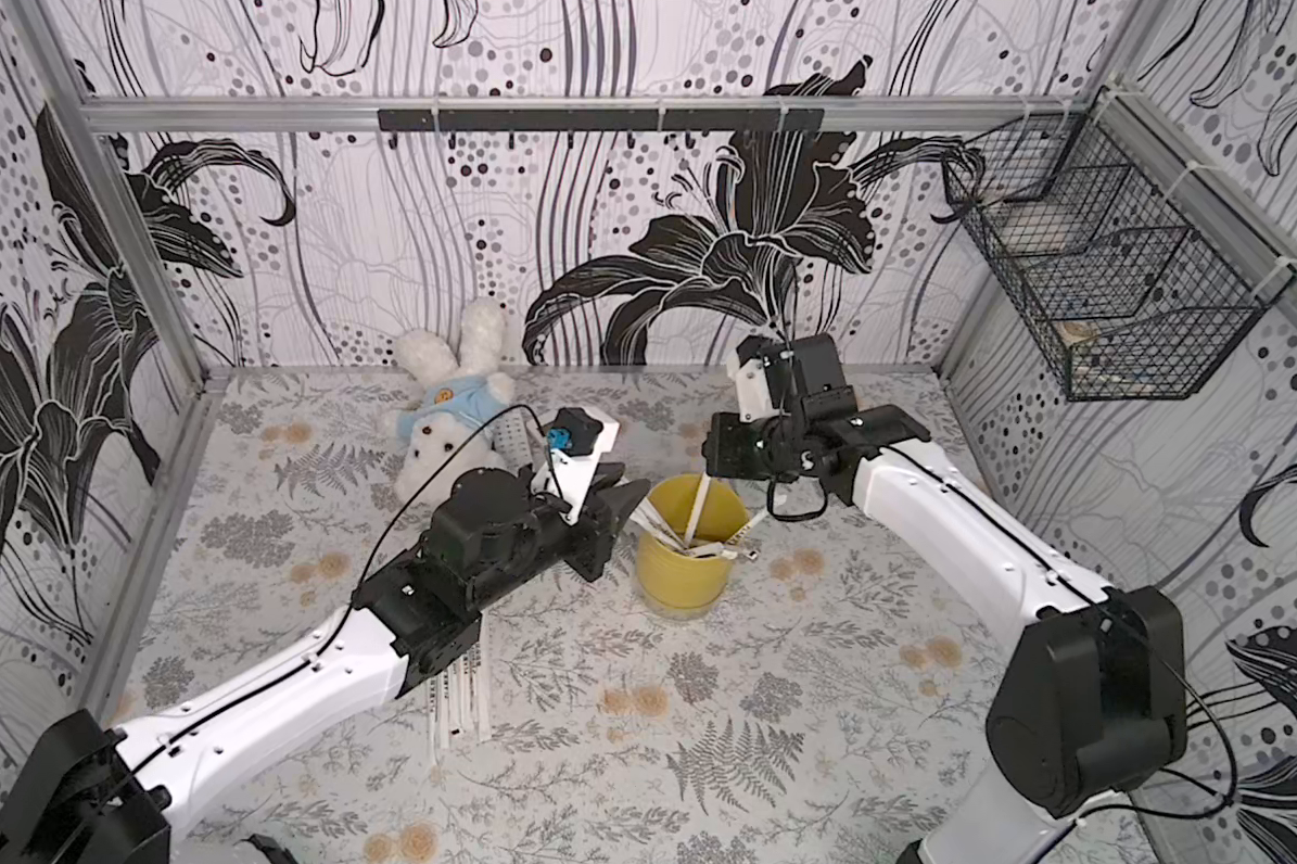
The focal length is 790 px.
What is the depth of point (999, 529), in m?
0.531
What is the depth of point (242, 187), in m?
1.034
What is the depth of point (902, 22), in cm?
88.4
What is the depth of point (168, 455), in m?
1.207
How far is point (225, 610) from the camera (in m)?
0.984
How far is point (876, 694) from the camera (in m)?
0.907
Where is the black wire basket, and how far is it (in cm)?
(1113, 255), 91.0 cm
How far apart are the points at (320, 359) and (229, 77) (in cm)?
45.3
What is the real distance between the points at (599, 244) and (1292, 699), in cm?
87.0
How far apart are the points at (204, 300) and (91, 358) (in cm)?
20.6
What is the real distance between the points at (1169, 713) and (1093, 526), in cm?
58.1
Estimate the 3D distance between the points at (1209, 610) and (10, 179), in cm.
131.3
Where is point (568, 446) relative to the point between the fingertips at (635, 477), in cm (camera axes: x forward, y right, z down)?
-11.8, -6.8, -2.9
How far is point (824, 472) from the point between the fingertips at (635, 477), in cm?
16.8
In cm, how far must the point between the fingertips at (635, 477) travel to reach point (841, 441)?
18.6
